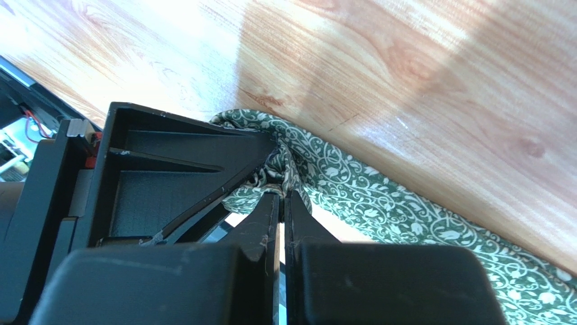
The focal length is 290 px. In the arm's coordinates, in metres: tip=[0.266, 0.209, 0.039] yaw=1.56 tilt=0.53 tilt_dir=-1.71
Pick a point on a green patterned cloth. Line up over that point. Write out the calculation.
Green patterned cloth: at (309, 167)
Spot straight below the gripper: (304, 166)
Gap right in the picture ≈ 0.003 m
Gap up in the picture ≈ 0.000 m
Picture right, in the arm's axes = (cos(yaw), sin(yaw)) = (cos(1.56), sin(1.56)) = (0.011, 1.000)
Picture up, in the arm's axes = (-sin(yaw), cos(yaw)) = (-1.000, 0.011)
Move = gap right * picture right + gap up * picture up = 0.003 * (0.011, 1.000) + 0.000 * (-1.000, 0.011) = (0.000, 0.003) m
Target = tip + move = (0.266, 0.209) + (0.000, 0.003) = (0.266, 0.212) m
Distance to move = sqrt(0.000^2 + 0.003^2) = 0.003 m
Lined up before the move (within 0.02 m)? 0.003 < 0.02, so yes
